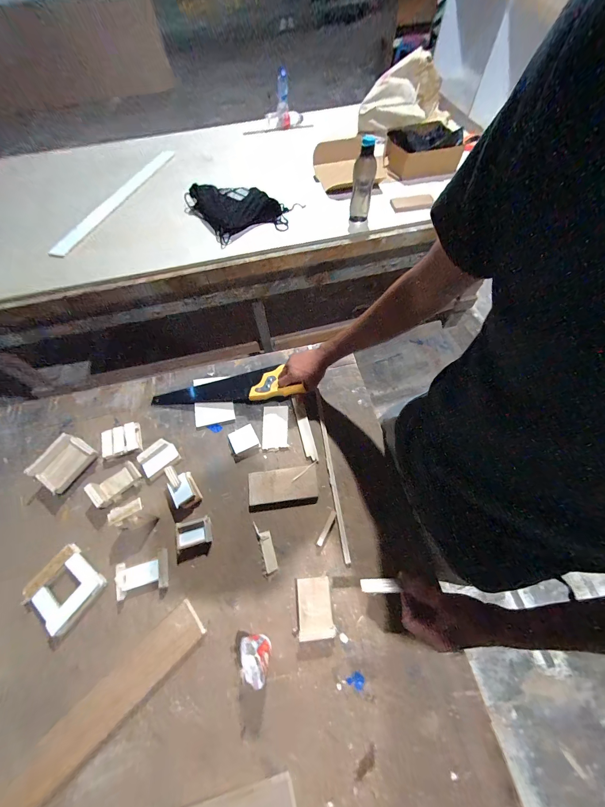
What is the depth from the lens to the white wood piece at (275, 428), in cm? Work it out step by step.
Edges: (275, 406), (275, 450)
Actual size across the line of sight ≈ 11.0 cm
Apparent size = 450 - 406 = 44 px
Focal length ≈ 280 px
Distance from the camera = focal length · actual size / apparent size = 280 · 11.0 / 44 = 70.0 cm
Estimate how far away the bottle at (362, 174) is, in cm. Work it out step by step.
Edges: (371, 135), (354, 223)
Actual size across the line of sight ≈ 32.5 cm
Apparent size = √((371 - 354)² + (223 - 135)²) = 90 px
Distance from the camera = focal length · actual size / apparent size = 280 · 32.5 / 90 = 101.1 cm
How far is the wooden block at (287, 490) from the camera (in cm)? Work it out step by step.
Edges: (248, 492), (317, 482)
Actual size across the line of sight ≈ 15.6 cm
Apparent size = √((317 - 248)² + (492 - 482)²) = 70 px
Distance from the camera = focal length · actual size / apparent size = 280 · 15.6 / 70 = 62.4 cm
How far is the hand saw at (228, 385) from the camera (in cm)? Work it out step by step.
Edges: (152, 405), (303, 389)
Actual size across the line of sight ≈ 39.4 cm
Apparent size = √((303 - 152)² + (405 - 389)²) = 152 px
Distance from the camera = focal length · actual size / apparent size = 280 · 39.4 / 152 = 72.6 cm
